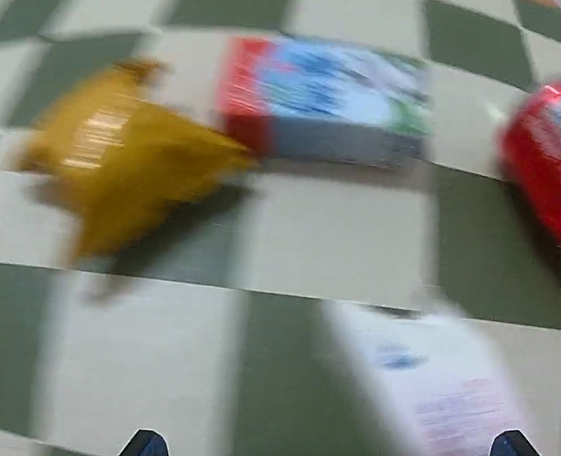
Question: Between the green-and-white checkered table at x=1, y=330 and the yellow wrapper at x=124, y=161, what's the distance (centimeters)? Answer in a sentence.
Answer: A straight line from the green-and-white checkered table at x=1, y=330 to the yellow wrapper at x=124, y=161 would be 10.0 centimetres long.

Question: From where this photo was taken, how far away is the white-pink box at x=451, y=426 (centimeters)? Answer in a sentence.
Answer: From the viewpoint of this photo, the white-pink box at x=451, y=426 is 12.0 centimetres away.

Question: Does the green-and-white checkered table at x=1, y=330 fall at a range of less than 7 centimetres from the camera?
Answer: No.

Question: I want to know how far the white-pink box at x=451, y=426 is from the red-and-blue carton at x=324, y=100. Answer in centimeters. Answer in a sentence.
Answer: A string stretched from the white-pink box at x=451, y=426 to the red-and-blue carton at x=324, y=100 would measure 13.5 centimetres.

